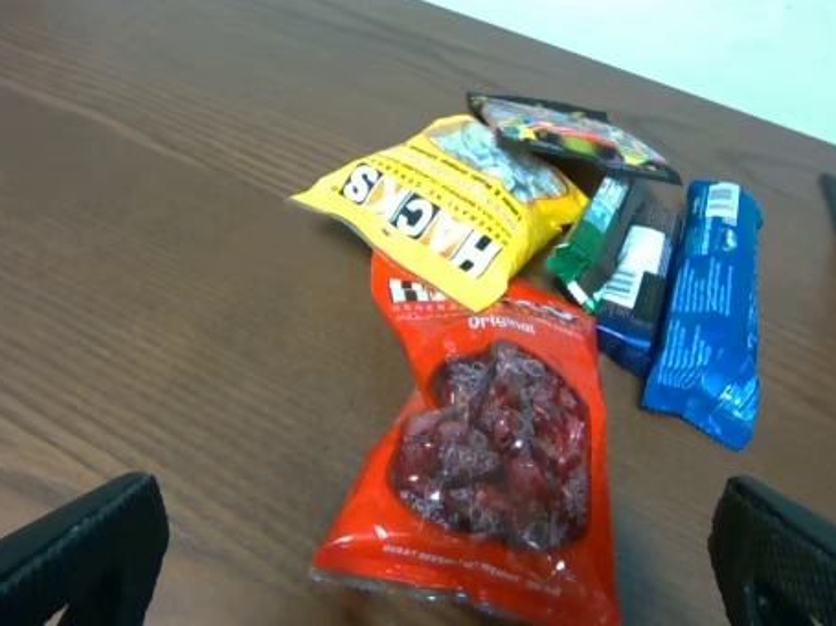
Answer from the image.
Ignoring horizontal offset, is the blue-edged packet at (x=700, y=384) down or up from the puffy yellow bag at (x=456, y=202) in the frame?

down

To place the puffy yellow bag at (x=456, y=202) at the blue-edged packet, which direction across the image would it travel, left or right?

right

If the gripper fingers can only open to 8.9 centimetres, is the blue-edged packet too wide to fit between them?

no

